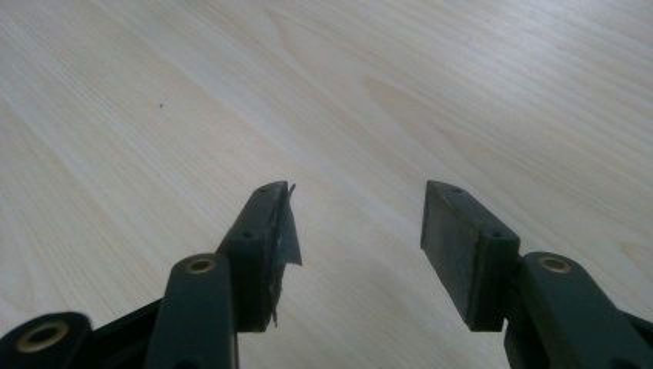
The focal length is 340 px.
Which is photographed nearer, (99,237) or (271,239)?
(271,239)

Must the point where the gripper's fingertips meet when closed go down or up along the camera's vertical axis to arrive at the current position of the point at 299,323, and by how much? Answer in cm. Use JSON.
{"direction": "down", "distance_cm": 5.3}

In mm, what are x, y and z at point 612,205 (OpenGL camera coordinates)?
(138, -10, -161)

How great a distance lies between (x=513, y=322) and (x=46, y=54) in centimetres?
28.4

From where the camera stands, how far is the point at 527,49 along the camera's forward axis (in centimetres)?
20.4

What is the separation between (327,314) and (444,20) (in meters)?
0.19

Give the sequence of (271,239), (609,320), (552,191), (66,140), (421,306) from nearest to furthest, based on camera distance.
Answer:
(609,320)
(271,239)
(421,306)
(552,191)
(66,140)

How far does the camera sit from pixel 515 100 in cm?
18.8

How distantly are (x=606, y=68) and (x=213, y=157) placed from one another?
232 mm

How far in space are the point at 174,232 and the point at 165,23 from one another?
0.15 metres

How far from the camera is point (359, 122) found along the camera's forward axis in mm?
184

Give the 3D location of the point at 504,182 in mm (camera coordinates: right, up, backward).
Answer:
(89, 1, -167)

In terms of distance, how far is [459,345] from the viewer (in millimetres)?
137

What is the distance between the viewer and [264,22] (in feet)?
0.72

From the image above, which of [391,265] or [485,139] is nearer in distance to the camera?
[391,265]

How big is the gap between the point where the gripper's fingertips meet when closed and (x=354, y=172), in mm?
61

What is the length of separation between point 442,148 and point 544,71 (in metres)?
0.09

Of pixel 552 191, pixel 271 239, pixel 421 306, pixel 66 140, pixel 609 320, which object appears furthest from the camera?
pixel 66 140

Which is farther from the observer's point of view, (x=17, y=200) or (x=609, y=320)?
(x=17, y=200)

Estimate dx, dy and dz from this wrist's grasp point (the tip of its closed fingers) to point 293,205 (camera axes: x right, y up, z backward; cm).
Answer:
(-2.5, -0.4, -5.3)

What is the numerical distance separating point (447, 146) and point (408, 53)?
0.225 feet

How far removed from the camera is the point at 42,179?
17.5 centimetres

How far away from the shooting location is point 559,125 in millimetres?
180

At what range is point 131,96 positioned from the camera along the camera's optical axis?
0.645 feet

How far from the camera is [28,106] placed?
0.20m

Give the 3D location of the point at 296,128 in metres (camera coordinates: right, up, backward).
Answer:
(-0.016, 0.031, -0.184)

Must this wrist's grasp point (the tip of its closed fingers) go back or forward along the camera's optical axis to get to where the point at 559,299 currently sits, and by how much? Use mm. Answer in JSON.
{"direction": "back", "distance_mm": 55}
